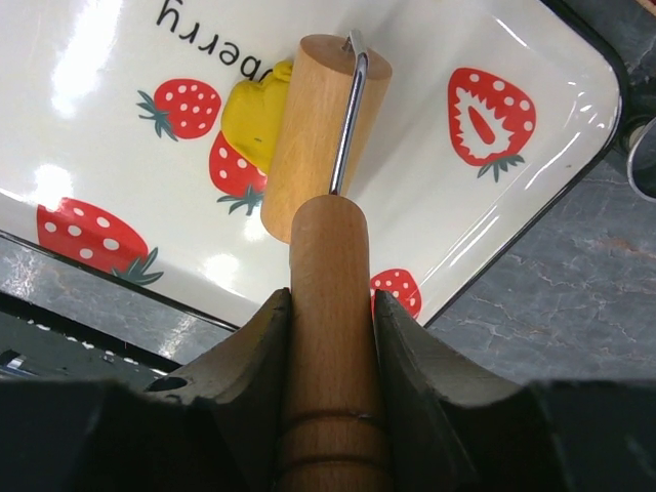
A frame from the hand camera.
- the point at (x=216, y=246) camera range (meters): 0.288
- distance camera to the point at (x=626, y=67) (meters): 0.227
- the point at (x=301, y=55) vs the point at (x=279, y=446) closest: point at (x=279, y=446)
